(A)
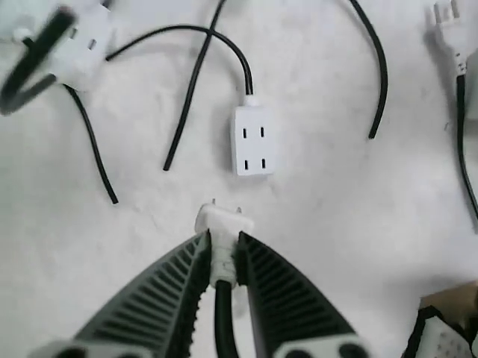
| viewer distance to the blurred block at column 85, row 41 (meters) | 0.236 |
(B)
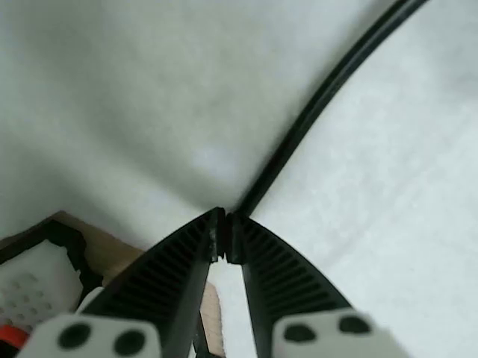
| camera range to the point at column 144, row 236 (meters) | 0.140 |
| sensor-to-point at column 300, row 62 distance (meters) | 0.095 |
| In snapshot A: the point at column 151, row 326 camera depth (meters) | 0.082 |
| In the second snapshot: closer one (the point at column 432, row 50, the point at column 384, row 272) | point at column 432, row 50 |
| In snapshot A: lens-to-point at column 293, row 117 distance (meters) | 0.252 |
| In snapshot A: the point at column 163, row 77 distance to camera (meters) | 0.246 |
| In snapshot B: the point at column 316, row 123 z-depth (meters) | 0.104 |
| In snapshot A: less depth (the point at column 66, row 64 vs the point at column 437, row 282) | point at column 66, row 64 |
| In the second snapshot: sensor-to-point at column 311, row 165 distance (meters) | 0.112 |
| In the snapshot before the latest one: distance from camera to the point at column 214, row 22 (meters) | 0.237 |
